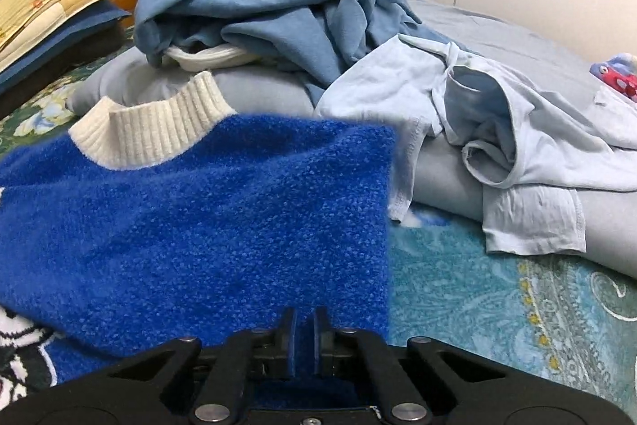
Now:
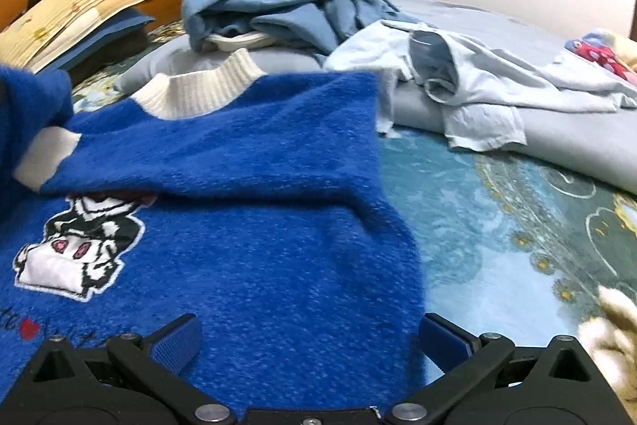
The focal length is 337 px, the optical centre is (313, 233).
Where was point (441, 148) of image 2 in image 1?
[475, 249]
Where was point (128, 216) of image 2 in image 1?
[40, 349]
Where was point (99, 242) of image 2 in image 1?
[11, 386]
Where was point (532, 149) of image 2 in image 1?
[589, 255]
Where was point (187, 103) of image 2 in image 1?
[131, 149]
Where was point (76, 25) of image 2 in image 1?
[38, 23]
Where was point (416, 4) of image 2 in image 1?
[427, 8]
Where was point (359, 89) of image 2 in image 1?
[369, 156]
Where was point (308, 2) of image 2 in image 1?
[302, 6]
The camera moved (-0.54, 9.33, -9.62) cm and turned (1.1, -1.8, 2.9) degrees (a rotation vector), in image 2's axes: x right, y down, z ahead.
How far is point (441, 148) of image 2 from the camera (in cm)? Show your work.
Same point in image 1: (475, 249)
Lens distortion: too large to triangulate
Depth ≈ 30.9 cm
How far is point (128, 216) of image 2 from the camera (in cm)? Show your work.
Same point in image 1: (40, 349)
Lens distortion: too large to triangulate
Depth ≈ 23.7 cm
